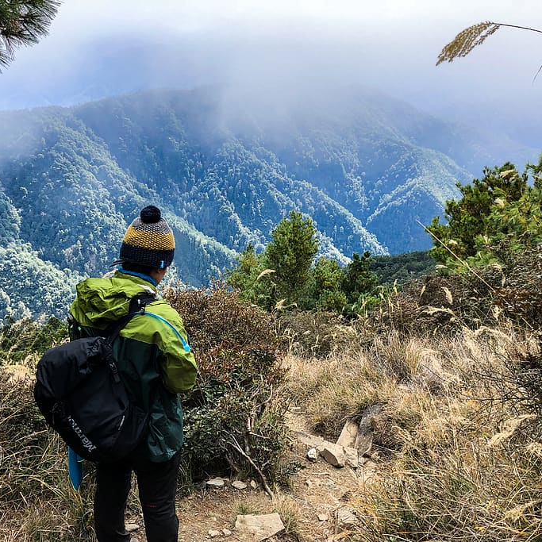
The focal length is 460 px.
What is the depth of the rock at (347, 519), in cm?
288.1
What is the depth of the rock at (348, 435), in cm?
437.1
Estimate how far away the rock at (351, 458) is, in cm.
392.2
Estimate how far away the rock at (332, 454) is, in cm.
392.0
